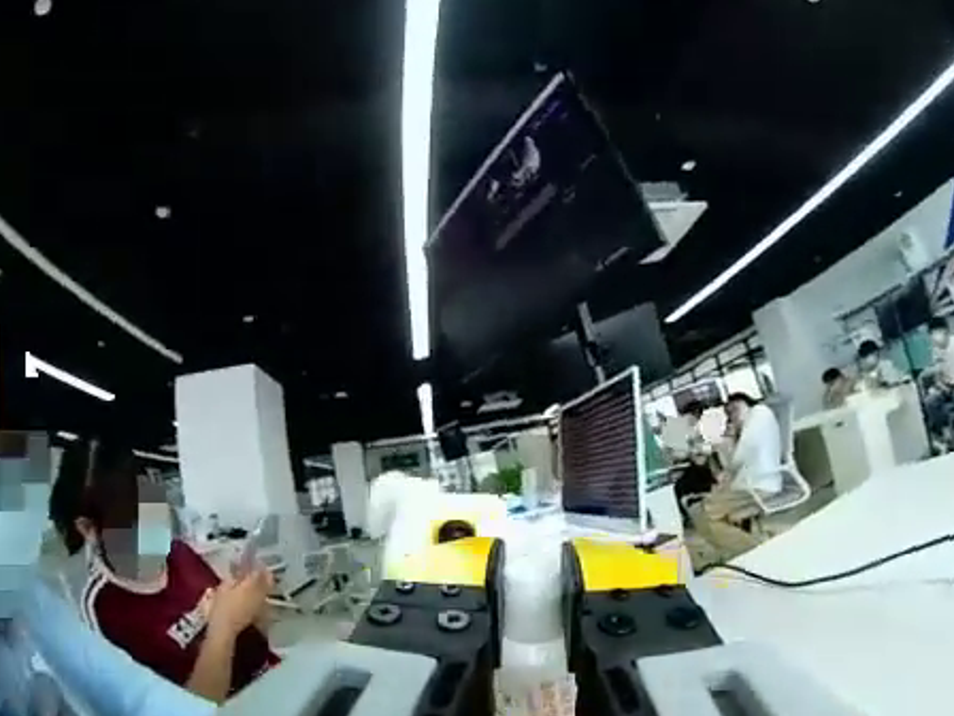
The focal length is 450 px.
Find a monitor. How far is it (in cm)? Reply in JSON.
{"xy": [603, 452], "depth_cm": 73.0}
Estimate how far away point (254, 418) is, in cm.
421.8
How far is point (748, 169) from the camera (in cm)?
319.0
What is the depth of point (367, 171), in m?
2.616
